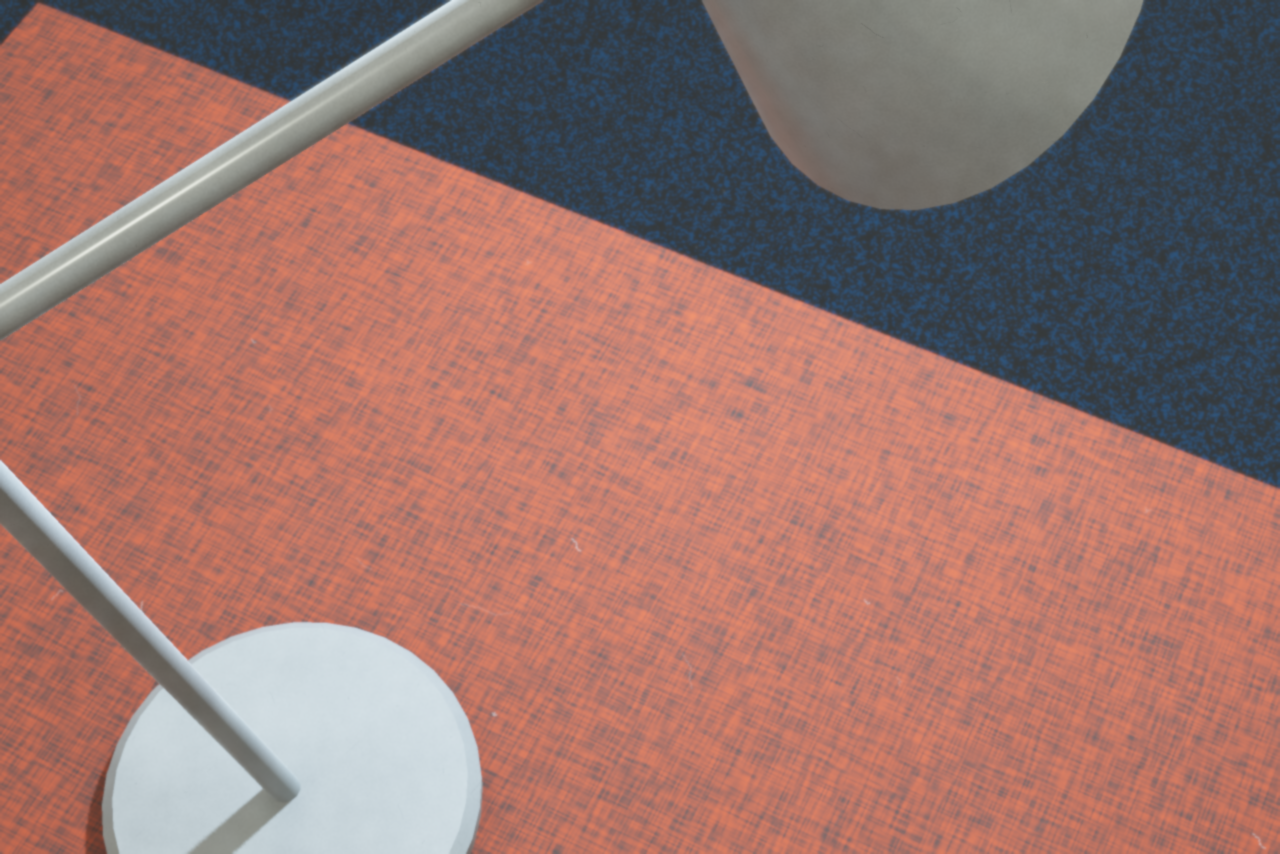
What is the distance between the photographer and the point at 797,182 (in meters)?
1.95

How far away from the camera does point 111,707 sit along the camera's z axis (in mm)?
857

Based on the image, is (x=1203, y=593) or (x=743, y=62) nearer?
(x=743, y=62)

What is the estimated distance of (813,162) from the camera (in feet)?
1.93

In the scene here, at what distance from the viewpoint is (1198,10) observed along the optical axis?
2070 millimetres

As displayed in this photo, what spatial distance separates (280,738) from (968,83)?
42.4 centimetres

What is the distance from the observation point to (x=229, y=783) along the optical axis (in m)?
0.82

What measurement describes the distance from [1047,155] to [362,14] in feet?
2.21

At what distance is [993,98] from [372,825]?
0.41m

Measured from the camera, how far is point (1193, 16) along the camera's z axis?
6.778 ft

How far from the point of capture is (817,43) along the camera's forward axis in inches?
20.99

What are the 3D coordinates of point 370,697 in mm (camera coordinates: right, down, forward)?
(-107, 107, 840)

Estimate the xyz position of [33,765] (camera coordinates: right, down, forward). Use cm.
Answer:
(-24.1, 13.5, 84.3)

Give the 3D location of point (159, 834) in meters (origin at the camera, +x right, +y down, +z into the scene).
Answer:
(-0.183, 0.156, 0.809)

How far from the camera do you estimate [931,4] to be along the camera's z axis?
52.3cm

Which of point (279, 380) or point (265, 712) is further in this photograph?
point (279, 380)

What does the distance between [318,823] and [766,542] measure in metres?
0.22

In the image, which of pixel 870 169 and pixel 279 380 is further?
pixel 279 380

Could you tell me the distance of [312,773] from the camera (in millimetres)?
822

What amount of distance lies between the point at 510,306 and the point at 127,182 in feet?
0.65

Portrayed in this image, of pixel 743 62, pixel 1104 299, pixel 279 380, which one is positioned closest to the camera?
pixel 743 62

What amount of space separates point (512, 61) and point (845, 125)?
1.51 meters

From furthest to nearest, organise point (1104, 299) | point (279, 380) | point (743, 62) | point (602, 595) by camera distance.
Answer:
point (1104, 299) > point (279, 380) > point (602, 595) > point (743, 62)
